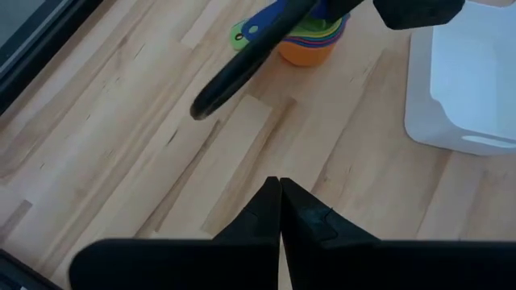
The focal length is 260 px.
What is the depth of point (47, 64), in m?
0.344
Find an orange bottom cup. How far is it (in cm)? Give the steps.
Pixel: (303, 56)
Opposite edges: (279, 53), (328, 55)
Size in pixels = sqrt((328 - 279)**2 + (55 - 53)**2) = 49 px
True size ~ 6.3 cm
Depth = focal length * true size / size in pixels = 260 * 6.3 / 49 = 33.4 cm
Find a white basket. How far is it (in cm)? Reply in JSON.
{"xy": [461, 89], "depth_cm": 35.8}
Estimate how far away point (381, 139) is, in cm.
33.9
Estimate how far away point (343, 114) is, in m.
0.345
